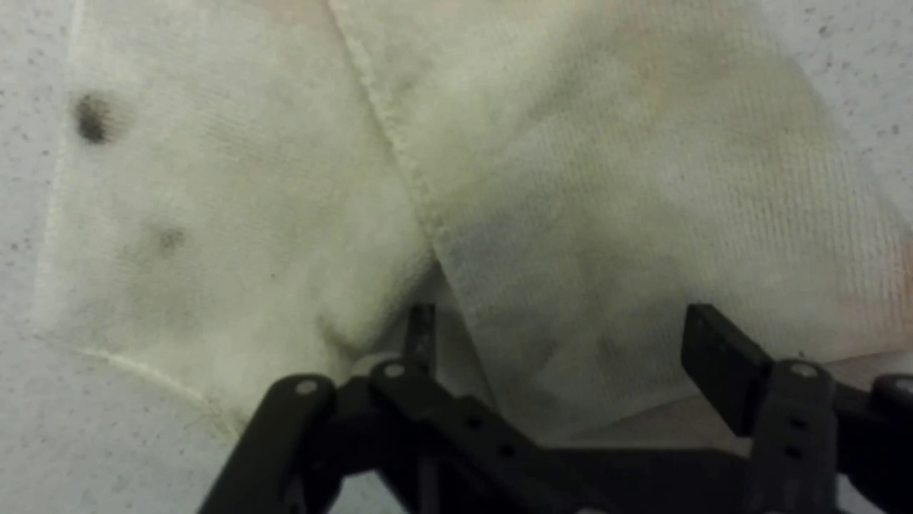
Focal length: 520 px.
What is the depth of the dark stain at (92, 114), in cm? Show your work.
Physical size ~ 1.5 cm
Edge pixels: (92, 93), (92, 143)
Size in pixels = 143 - 93 = 50 px
Depth = focal length * physical size / size in pixels = 520 * 1.5 / 50 = 15.6 cm
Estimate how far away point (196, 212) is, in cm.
16.7
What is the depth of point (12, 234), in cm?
17.3
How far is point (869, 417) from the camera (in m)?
0.110
